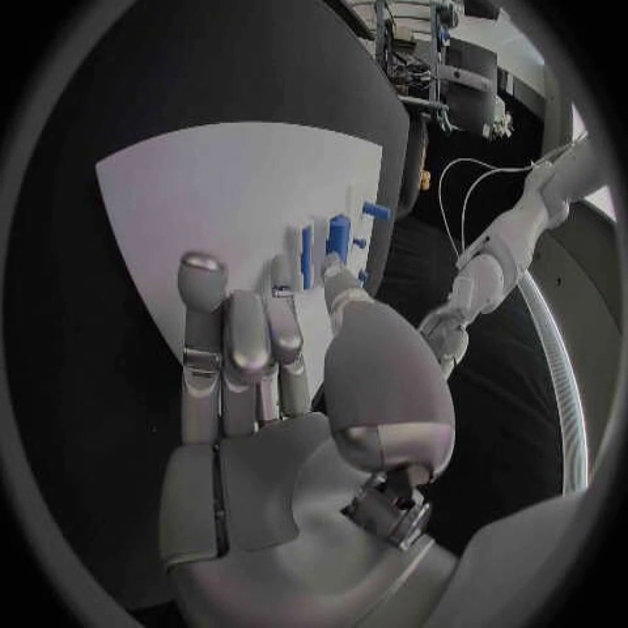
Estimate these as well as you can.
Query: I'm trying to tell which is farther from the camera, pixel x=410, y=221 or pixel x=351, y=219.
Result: pixel x=410, y=221
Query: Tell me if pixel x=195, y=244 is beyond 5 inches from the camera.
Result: no
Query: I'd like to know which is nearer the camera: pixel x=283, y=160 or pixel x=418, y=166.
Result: pixel x=283, y=160
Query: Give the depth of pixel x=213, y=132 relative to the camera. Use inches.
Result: 2.6
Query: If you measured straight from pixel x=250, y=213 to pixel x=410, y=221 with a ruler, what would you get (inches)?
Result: 118.4
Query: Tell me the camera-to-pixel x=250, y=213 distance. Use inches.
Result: 4.3
